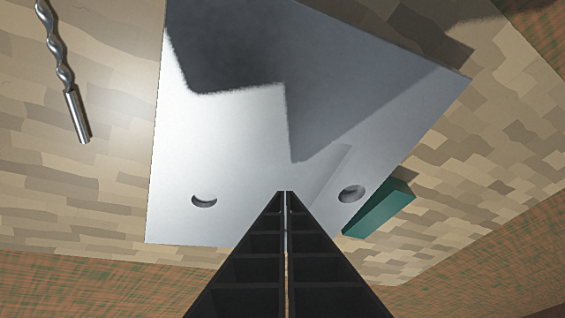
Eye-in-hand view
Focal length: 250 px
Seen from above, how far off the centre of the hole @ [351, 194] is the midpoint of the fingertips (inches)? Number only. 2.3
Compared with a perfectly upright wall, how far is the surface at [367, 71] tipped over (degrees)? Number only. 90
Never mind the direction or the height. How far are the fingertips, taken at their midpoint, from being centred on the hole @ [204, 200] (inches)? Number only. 2.0
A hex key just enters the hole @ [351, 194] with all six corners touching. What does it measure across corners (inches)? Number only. 0.8
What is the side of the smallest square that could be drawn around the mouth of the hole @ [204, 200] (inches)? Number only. 0.6
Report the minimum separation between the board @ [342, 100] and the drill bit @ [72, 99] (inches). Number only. 1.2
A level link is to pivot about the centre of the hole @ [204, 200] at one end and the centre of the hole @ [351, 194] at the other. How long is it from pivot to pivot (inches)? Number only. 3.9
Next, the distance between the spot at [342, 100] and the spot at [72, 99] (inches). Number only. 5.0
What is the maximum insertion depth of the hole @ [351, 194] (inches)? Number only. 0.3
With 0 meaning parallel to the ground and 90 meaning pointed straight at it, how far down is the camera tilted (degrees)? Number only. 47
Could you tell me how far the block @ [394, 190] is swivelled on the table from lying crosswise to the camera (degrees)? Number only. 60
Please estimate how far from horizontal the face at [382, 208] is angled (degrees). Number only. 1
